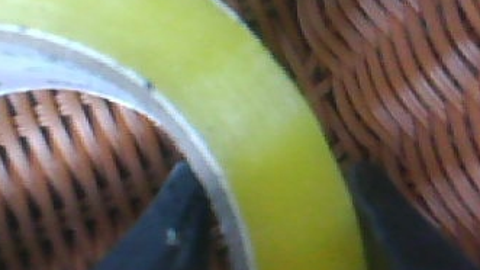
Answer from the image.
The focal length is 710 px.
If the gripper moves 44 mm in the direction it points, is it still short of the brown wicker basket @ (463,50), or not?
[A] No
[B] Yes
[A]
From the wrist camera, does the brown wicker basket @ (463,50) show up left or right of the gripper?
[A] left
[B] right
[B]
In the wrist camera's image, what's the vertical gap between the tape @ (261,122) and the gripper's pointing direction?
[A] 29 mm up
[B] 29 mm down
[A]
how far up or down should you move the gripper, in its own frame, to line up on the brown wicker basket @ (463,50)?
[A] 26 mm down
[B] 26 mm up
[B]
